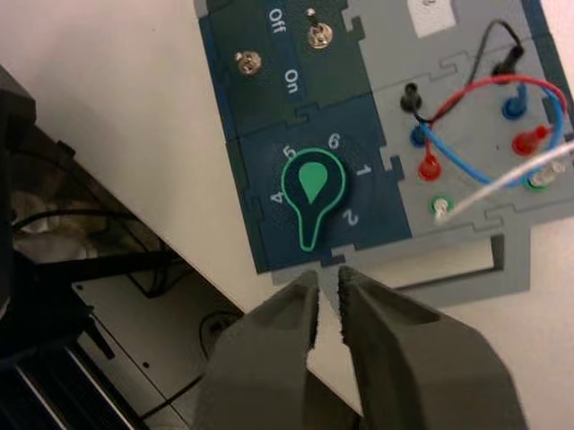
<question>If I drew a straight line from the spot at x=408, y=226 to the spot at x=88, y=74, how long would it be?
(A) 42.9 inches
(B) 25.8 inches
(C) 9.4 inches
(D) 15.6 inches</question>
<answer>(D) 15.6 inches</answer>
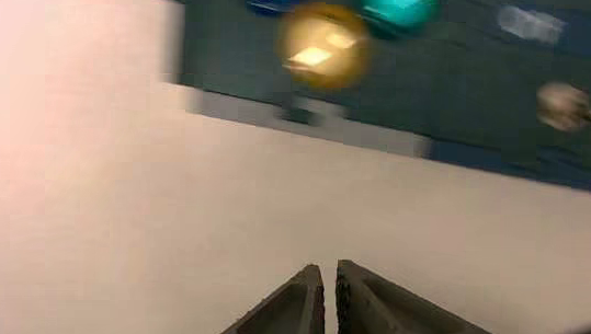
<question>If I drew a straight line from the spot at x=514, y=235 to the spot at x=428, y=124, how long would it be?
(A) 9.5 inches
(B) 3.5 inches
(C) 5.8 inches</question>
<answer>(C) 5.8 inches</answer>
